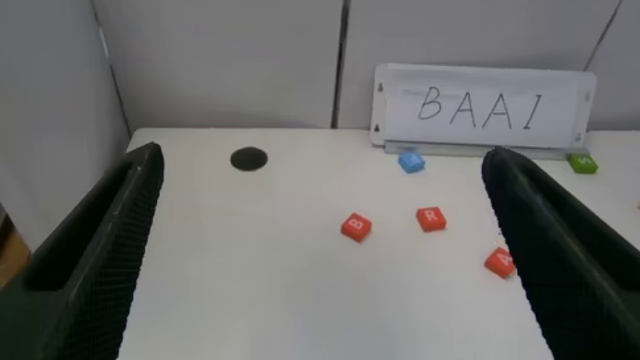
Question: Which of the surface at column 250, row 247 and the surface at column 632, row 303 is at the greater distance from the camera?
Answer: Looking at the surface at column 250, row 247 and the surface at column 632, row 303, the one further back is the surface at column 250, row 247.

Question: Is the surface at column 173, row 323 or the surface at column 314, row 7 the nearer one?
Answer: Comparing how far the surface at column 173, row 323 and the surface at column 314, row 7 are from the camera, the nearer is the surface at column 173, row 323.

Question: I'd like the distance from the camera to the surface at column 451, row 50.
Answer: Seen from the camera, the surface at column 451, row 50 lies at a depth of 26.6 inches.

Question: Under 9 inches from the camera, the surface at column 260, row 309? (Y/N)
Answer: N

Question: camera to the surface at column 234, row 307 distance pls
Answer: Along the camera's viewing axis, the surface at column 234, row 307 is 19.1 inches out.

